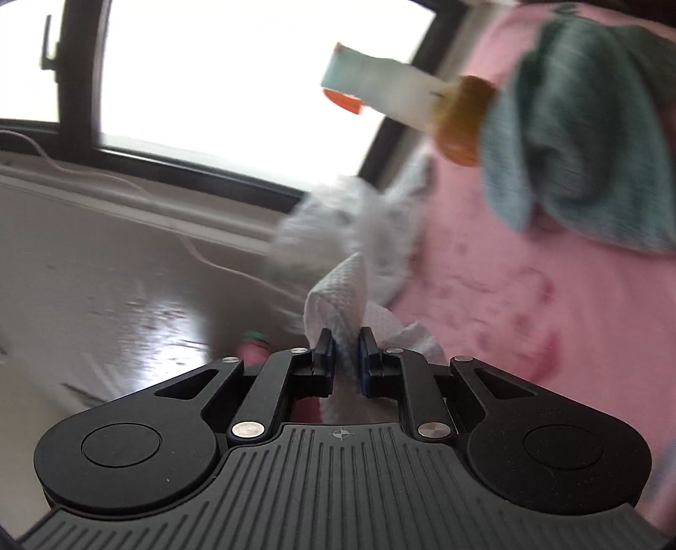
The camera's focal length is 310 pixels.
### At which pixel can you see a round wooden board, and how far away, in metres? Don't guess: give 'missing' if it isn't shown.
missing

